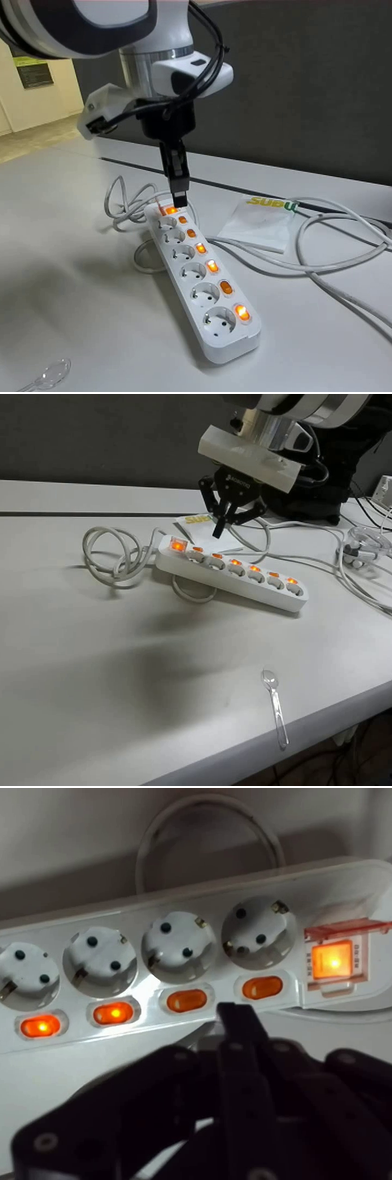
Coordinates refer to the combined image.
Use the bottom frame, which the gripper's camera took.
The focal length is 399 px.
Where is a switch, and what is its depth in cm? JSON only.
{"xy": [262, 987], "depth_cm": 21.9}
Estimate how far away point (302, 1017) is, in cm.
26.6
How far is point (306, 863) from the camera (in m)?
0.218
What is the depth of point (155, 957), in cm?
22.4
